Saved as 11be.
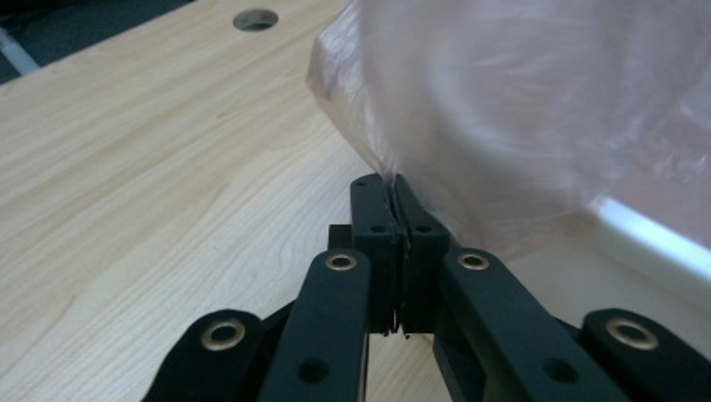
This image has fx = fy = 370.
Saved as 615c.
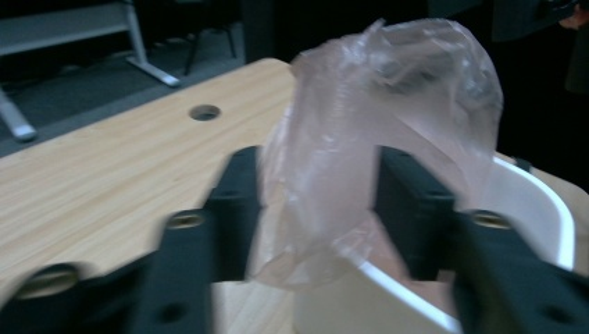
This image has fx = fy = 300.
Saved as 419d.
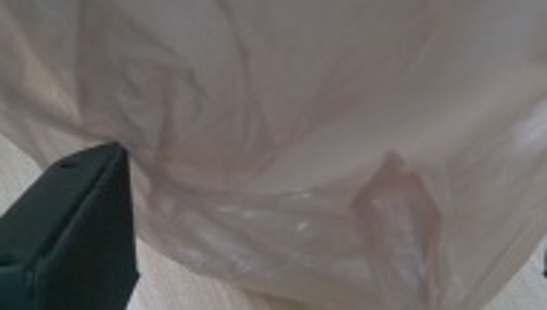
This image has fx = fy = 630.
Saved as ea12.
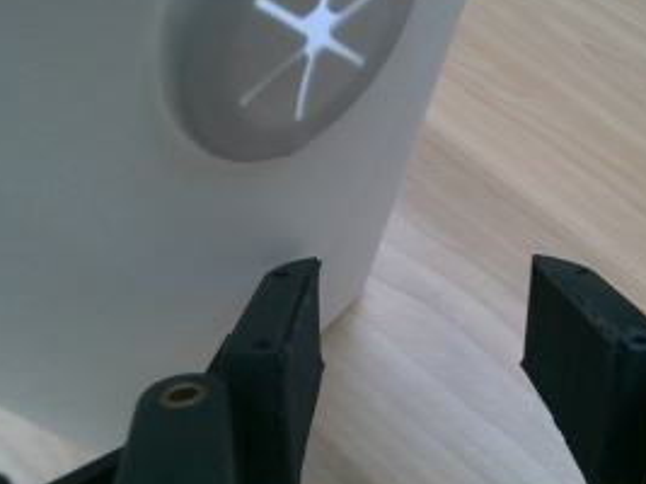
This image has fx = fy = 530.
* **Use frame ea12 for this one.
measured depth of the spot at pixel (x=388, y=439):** 15.1 cm.
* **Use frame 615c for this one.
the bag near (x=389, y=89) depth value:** 13.3 cm.
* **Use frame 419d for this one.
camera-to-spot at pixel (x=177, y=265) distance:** 18.3 cm.
